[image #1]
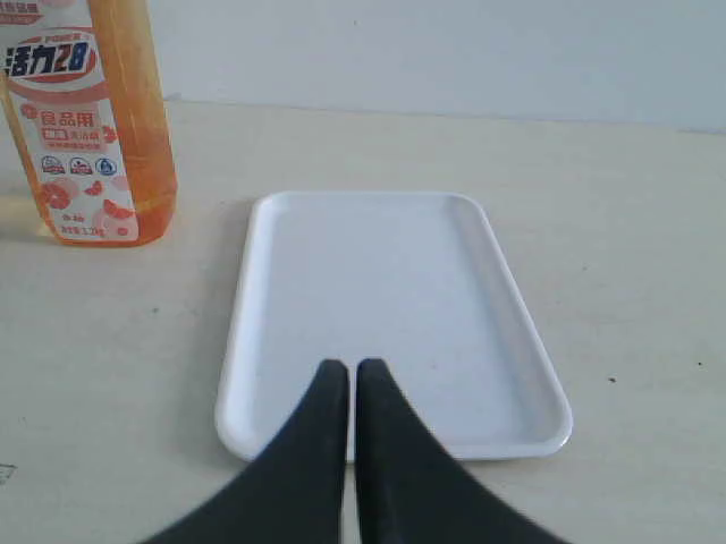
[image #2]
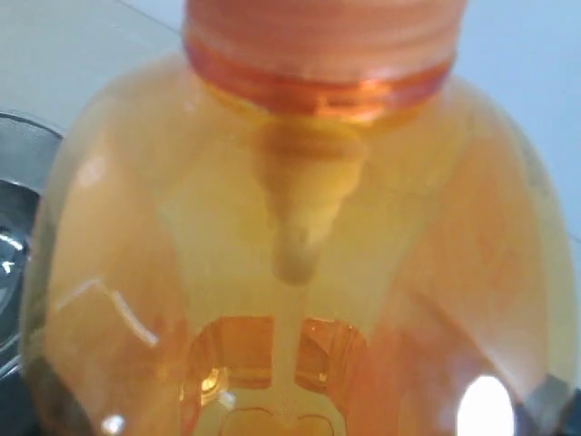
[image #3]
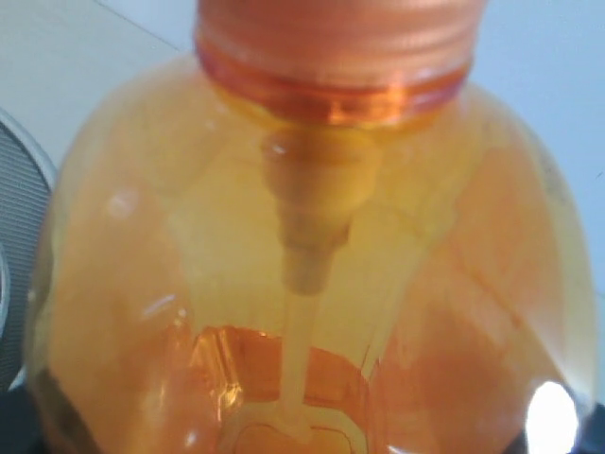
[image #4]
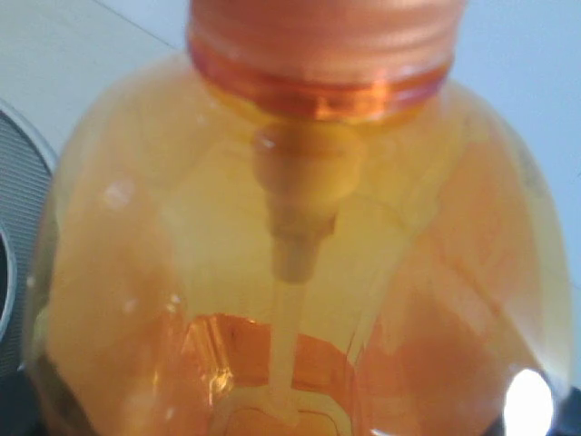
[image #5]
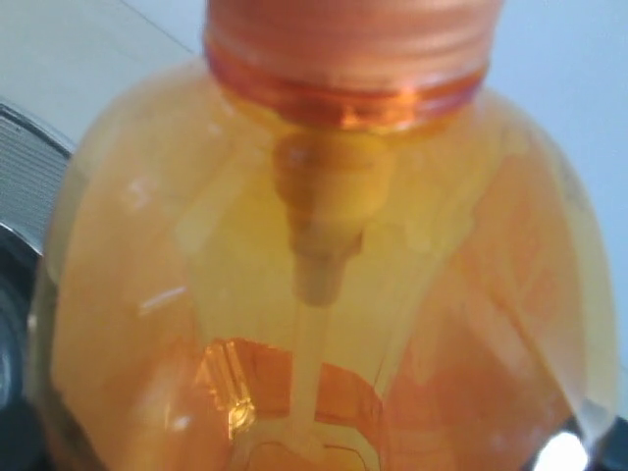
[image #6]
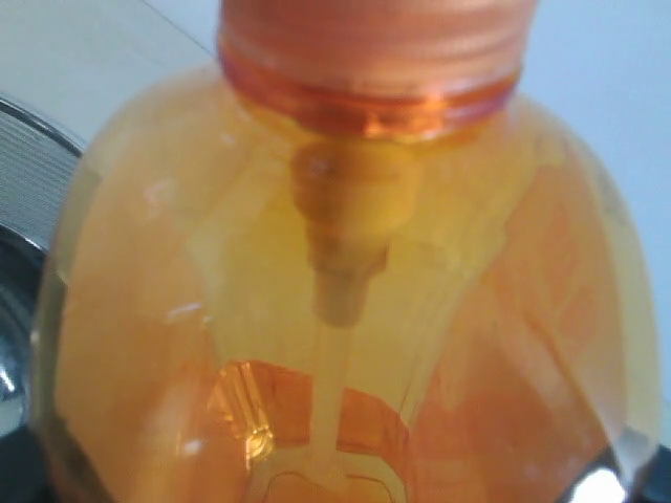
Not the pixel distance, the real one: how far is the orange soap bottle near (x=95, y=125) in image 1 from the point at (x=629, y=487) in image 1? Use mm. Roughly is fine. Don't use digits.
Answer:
three hundred eighty-three millimetres
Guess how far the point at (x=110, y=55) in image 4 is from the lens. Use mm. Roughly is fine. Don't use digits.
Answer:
three hundred ninety-eight millimetres
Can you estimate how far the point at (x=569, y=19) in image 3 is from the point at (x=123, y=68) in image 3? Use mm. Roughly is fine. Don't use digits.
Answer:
three hundred forty-one millimetres
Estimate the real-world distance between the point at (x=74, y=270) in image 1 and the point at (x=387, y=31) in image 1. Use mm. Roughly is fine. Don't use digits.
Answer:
three hundred ninety-nine millimetres
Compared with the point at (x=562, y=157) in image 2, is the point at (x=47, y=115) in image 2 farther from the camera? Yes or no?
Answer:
yes
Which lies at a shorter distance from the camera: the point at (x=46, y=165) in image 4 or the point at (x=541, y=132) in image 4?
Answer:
the point at (x=46, y=165) in image 4
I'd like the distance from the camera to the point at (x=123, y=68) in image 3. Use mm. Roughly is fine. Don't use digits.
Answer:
three hundred ninety-four millimetres
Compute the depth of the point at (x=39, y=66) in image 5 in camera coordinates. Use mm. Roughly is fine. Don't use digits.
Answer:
three hundred forty-five millimetres
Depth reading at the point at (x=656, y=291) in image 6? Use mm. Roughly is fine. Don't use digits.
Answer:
three hundred ninety millimetres
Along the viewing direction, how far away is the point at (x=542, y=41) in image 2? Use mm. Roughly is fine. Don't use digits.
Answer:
three hundred thirty-one millimetres
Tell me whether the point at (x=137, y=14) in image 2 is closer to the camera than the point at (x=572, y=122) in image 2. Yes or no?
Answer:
no
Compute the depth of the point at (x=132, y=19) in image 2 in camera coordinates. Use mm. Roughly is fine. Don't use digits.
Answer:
five hundred sixty-three millimetres
